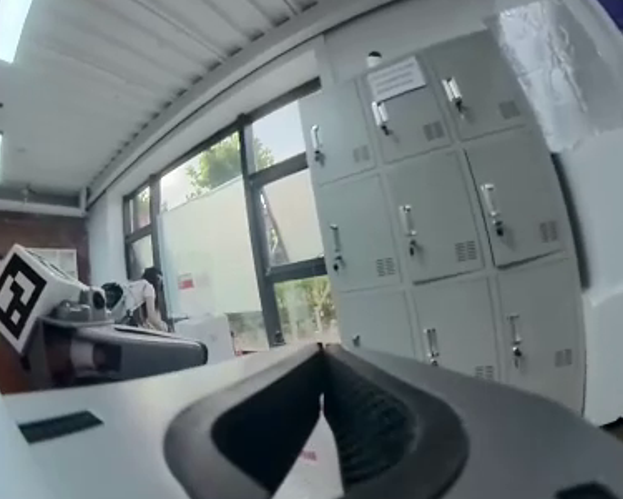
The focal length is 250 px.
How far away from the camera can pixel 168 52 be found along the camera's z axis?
1584mm

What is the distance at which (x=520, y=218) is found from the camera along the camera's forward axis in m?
0.673

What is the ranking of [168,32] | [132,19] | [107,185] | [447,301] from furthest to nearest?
[107,185] > [168,32] > [132,19] > [447,301]

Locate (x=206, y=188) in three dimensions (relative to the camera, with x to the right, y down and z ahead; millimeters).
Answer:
(-1131, -633, 2542)

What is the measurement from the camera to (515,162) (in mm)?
667

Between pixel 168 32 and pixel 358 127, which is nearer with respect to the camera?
pixel 358 127

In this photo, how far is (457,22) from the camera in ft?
3.506

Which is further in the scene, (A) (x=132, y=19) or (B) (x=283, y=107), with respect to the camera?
(B) (x=283, y=107)

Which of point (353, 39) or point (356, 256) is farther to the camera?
point (353, 39)

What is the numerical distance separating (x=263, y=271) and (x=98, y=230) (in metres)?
3.117

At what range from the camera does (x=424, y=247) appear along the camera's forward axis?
0.834 meters

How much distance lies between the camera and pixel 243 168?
86.45 inches

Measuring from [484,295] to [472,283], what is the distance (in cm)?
5.8

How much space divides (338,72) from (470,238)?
1442mm

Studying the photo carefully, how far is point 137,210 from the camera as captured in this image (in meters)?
3.260

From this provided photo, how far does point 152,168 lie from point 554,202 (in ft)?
12.269

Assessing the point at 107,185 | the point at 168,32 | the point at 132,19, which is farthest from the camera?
the point at 107,185

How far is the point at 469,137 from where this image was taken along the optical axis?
738 mm

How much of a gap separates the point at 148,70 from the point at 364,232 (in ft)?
7.840

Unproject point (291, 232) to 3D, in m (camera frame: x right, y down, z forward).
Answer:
(-0.166, -0.142, 2.064)

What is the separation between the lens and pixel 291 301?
2.083m

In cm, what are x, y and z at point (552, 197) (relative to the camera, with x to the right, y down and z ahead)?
(80.1, -15.3, 61.5)

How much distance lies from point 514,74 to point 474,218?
1.948 feet
